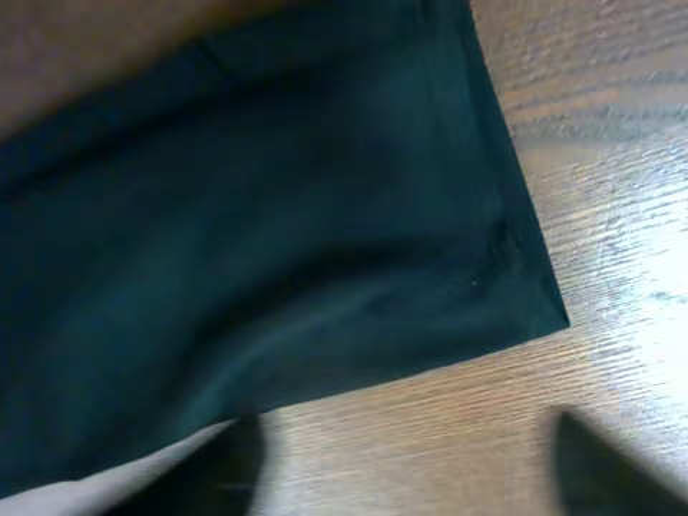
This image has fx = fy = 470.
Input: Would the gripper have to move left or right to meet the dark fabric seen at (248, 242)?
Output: That's left.
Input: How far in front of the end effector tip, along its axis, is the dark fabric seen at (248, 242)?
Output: Around 3.0 in forward.
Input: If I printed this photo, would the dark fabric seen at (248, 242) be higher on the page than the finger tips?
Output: Yes.
